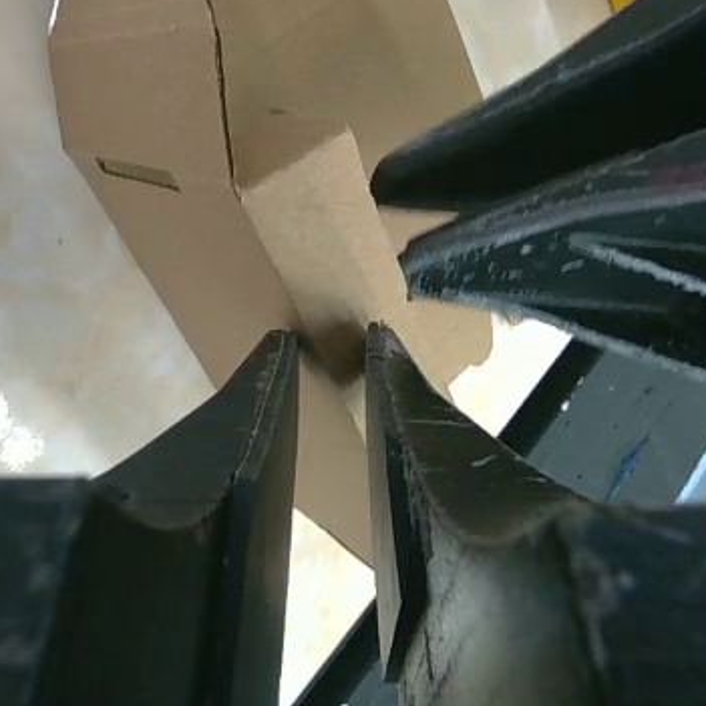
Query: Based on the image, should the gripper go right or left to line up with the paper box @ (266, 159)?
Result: left
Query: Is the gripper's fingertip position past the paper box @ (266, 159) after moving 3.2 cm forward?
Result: yes
